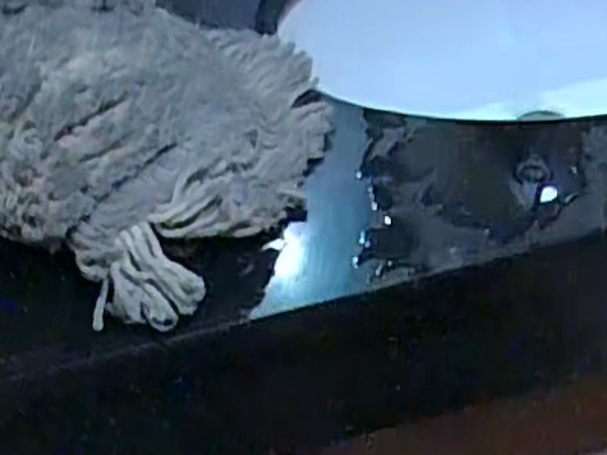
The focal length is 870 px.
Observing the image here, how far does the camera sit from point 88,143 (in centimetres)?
46.4

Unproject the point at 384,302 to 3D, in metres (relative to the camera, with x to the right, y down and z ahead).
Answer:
(0.050, 0.046, 0.542)

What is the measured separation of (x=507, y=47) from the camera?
1.131m

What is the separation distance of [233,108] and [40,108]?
149mm

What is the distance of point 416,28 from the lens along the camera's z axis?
3.520ft

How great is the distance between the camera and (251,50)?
65.7 centimetres

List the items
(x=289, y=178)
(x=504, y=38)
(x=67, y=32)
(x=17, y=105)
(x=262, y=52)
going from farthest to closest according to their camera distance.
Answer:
1. (x=504, y=38)
2. (x=262, y=52)
3. (x=289, y=178)
4. (x=67, y=32)
5. (x=17, y=105)

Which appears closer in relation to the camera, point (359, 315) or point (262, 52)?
point (359, 315)

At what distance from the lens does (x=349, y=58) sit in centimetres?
112.5

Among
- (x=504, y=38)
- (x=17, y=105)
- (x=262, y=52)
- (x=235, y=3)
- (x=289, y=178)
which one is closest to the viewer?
(x=17, y=105)

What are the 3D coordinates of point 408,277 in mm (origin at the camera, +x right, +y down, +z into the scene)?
(62, 30, 519)

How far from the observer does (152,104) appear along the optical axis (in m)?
0.507

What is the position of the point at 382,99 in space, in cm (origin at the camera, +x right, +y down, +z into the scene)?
(11.2, -18.2, 124.4)

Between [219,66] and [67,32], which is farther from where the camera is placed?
[219,66]

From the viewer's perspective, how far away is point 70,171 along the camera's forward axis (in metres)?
0.458

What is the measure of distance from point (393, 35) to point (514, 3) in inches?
5.79

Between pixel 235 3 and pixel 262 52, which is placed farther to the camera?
pixel 235 3

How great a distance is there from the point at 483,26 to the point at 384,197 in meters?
0.567

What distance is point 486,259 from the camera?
53.4cm

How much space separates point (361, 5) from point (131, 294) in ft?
1.985

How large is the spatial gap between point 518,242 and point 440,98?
2.405ft

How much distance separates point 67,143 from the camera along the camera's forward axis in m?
0.463

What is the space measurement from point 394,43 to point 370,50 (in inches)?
1.55
